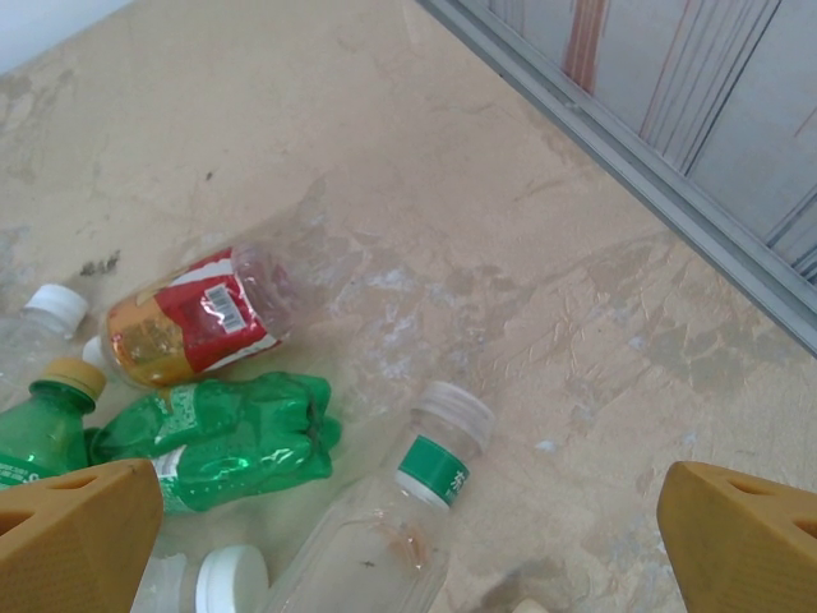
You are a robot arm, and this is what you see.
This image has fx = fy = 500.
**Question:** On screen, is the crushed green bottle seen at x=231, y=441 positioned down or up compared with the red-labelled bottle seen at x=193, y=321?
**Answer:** Down.

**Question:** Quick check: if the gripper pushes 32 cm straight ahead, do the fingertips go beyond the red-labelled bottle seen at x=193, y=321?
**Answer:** Yes.

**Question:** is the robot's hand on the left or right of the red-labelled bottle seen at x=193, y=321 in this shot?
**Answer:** Right.

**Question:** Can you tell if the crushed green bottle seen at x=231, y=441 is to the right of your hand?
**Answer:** No.

